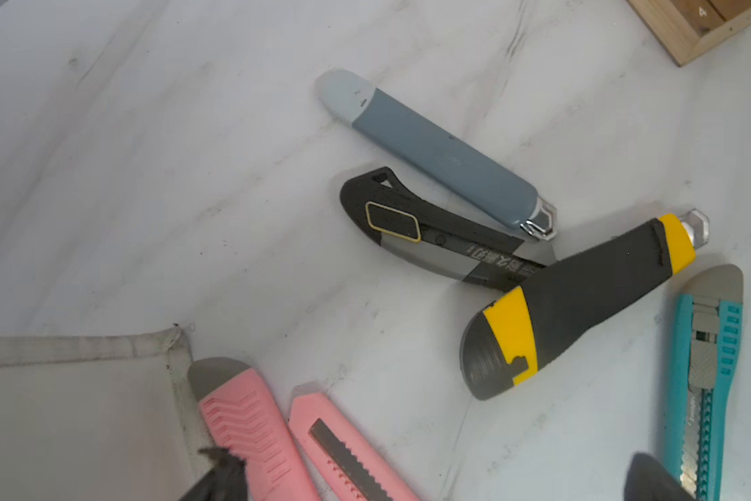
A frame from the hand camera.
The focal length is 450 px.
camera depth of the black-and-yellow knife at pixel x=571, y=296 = 0.237 meters
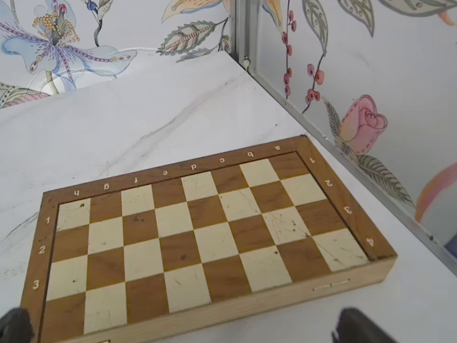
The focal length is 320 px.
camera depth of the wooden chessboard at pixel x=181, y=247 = 0.222 meters
